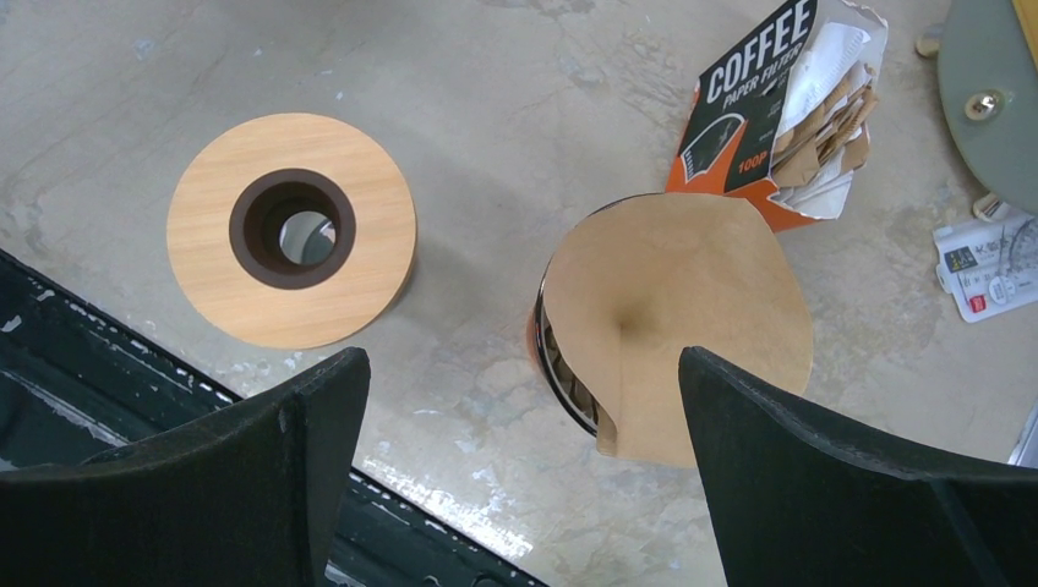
In reality, the wooden disc near (293,164) is 11.9 cm wide.
The camera is separated from the wooden disc near (293,164) by 26.4 cm.
The camera sees the brown paper coffee filter near (668,280) at a depth of 25.4 cm.
